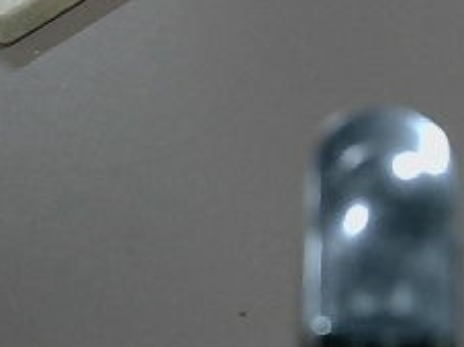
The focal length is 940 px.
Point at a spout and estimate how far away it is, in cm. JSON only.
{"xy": [381, 252], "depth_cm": 13.0}
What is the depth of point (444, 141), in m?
0.362
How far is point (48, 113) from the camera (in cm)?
42.0
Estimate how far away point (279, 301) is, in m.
0.328
